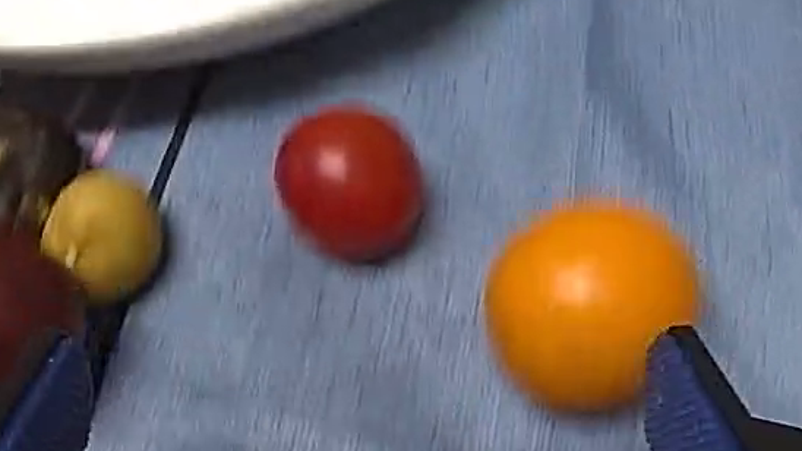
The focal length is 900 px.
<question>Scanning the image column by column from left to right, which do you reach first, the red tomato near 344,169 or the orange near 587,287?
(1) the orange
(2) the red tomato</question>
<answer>(2) the red tomato</answer>
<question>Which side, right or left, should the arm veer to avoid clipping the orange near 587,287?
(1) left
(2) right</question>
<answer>(1) left</answer>
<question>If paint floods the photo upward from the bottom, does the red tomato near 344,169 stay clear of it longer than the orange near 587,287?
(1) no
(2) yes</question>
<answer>(2) yes</answer>
